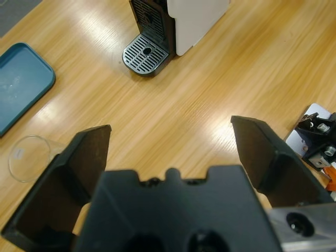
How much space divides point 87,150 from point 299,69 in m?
0.43

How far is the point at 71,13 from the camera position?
1.258 ft

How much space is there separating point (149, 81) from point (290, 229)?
0.34 meters

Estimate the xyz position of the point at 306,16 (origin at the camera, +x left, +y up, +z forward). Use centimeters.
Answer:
(-32.4, 28.6, 35.6)

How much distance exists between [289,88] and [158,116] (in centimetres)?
27.9

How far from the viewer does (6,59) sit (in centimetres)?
35.9

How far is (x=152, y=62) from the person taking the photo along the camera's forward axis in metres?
0.32

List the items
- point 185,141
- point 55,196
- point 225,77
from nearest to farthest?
point 55,196 < point 185,141 < point 225,77

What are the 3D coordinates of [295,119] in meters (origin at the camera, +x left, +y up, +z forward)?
(-0.247, 0.032, 0.307)

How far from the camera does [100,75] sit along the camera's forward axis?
345 millimetres

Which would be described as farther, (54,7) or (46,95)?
(54,7)

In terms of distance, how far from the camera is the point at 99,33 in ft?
1.21

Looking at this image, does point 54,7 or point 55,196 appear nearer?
point 55,196

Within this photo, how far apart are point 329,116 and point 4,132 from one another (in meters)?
0.67

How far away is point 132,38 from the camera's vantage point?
36.1 cm

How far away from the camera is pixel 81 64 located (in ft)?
1.16

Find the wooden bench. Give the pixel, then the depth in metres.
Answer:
(211,94), 0.326 metres

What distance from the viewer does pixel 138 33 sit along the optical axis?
0.36 metres
